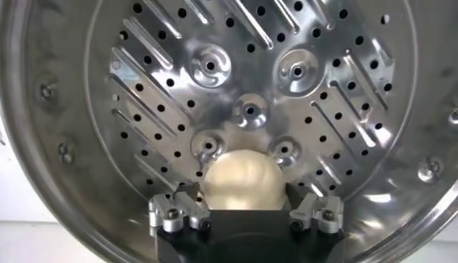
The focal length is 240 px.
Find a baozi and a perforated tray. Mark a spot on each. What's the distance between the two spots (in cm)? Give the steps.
Baozi: at (241, 181), depth: about 22.6 cm
Perforated tray: at (243, 78), depth: about 19.7 cm
Gap in the image plane: about 9.2 cm
Depth gap = 22.6 - 19.7 = 2.9 cm
Straight-line distance = sqrt(gap in the image plane^2 + depth gap^2) = sqrt(9.2^2 + 2.9^2) = 9.6 cm
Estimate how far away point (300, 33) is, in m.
0.182
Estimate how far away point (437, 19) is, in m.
0.165
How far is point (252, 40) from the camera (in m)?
0.184
